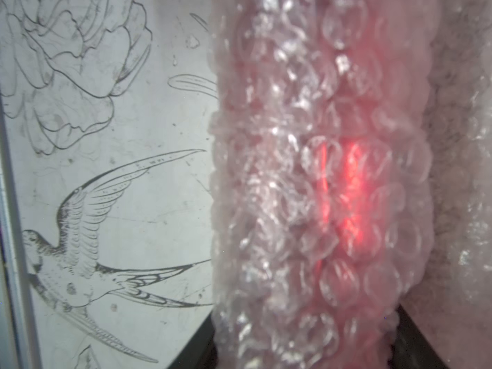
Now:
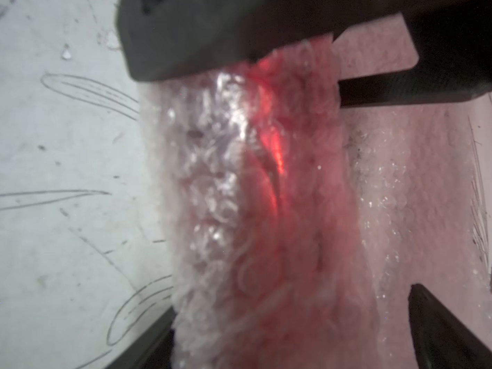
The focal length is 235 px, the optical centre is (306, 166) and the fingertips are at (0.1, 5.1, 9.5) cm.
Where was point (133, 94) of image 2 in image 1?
[210, 78]
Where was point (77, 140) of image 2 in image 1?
[187, 116]
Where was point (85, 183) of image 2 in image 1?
[193, 144]
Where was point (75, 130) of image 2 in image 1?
[185, 110]
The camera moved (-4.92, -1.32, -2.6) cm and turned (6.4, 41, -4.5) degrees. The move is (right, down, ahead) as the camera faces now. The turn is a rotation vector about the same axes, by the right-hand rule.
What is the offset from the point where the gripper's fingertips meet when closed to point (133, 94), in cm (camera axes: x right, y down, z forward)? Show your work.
In image 1: (210, 78)
Lens distortion: small
Without the rotation = (210, 78) rotated by (-6.4, -41, 4.5) degrees = (-115, 15)
Disparity in x = -115 - 133 = -248 px
Pixels from centre = -115 - 306 = -421 px
Depth = (focal length · move right - pixels from centre · move ahead) / disparity = (235 · (-4.92) - (-421) · (-2.6)) / (-248) = (-1156.2 - 1094.6) / (-248) = -2250.8 / (-248) = 9.1 cm
Right of the camera ≈ -6.7 cm
Down from the camera ≈ -2.6 cm
From the fingertips = (right, down, depth) - fingertips = (-6.7, -2.6, 9.1) - (0.1, 5.1, 9.5) = (-6.8, -7.7, -0.4) cm
Would the fingertips close on that exact spot? no
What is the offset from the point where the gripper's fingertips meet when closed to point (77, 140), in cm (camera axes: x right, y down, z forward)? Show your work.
In image 1: (187, 116)
Lens distortion: small
Without the rotation = (187, 116) rotated by (-6.4, -41, 4.5) degrees = (-236, 66)
Disparity in x = -236 - 77 = -313 px
Pixels from centre = -236 - 306 = -542 px
Depth = (focal length · move right - pixels from centre · move ahead) / disparity = (235 · (-4.92) - (-542) · (-2.6)) / (-313) = (-1156.2 - 1409.2) / (-313) = -2565.4 / (-313) = 8.2 cm
Right of the camera = (x - centre x) · depth / focal length = (77 - 306) · 8.2 / 235 = -8.0 cm
Down from the camera = (y - centre y) · depth / focal length = (140 - 166) · 8.2 / 235 = -0.9 cm
From the fingertips = (right, down, depth) - fingertips = (-8.0, -0.9, 8.2) - (0.1, 5.1, 9.5) = (-8.1, -6.0, -1.3) cm
Would the fingertips close on that exact spot? no
